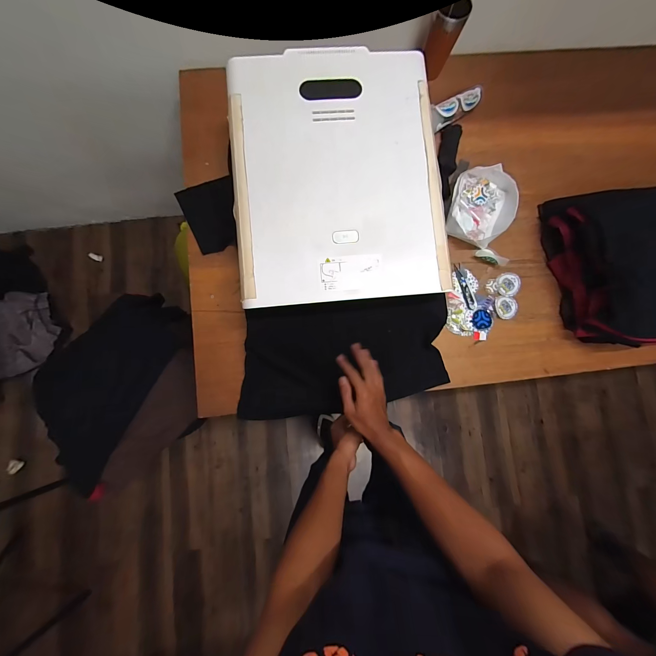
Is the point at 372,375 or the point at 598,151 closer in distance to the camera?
the point at 372,375

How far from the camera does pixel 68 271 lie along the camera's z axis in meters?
1.43

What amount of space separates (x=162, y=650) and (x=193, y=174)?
194.2 centimetres

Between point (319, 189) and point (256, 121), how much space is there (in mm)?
178

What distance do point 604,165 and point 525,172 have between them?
0.37m

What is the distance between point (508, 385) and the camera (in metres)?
1.44

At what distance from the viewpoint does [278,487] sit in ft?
4.41

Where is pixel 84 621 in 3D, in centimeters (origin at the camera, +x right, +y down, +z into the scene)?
(-106.6, 128.4, 123.4)

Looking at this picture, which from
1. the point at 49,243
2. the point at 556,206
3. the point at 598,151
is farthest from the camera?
the point at 49,243

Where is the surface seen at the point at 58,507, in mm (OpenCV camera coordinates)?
(-1204, 802, 1260)

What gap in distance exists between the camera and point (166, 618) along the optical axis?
127.8cm

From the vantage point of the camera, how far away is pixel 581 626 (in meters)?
0.26

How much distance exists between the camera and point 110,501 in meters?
1.27

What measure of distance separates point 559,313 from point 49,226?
2.16 meters

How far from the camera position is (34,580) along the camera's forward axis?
1.23 metres

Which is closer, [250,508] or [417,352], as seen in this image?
[417,352]

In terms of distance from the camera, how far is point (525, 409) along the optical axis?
1457mm

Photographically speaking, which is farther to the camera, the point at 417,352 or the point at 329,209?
the point at 417,352

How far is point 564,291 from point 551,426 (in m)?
1.14

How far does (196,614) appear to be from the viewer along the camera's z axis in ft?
4.23

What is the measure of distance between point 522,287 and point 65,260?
1.99 m

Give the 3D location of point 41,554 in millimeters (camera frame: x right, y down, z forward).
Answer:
(-1246, 985, 1224)

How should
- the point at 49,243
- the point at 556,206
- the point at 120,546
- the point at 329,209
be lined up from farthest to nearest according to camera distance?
the point at 49,243, the point at 120,546, the point at 556,206, the point at 329,209
